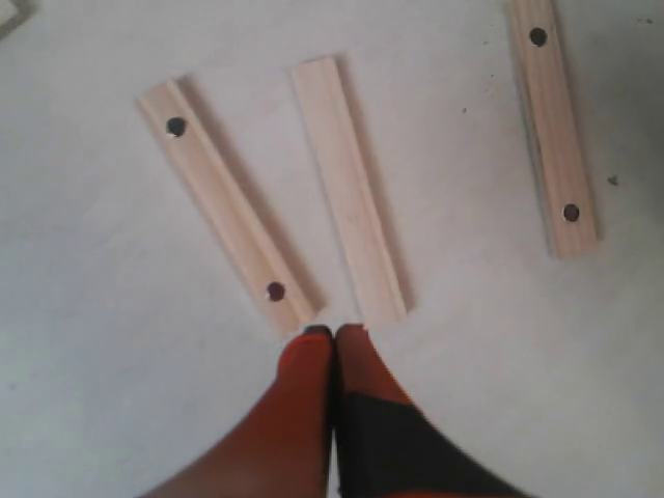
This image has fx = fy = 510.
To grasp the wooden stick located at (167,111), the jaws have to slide left.
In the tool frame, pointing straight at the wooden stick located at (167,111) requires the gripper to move up.
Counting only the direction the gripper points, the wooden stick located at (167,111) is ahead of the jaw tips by 10 centimetres.
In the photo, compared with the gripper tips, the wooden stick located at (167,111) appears higher.
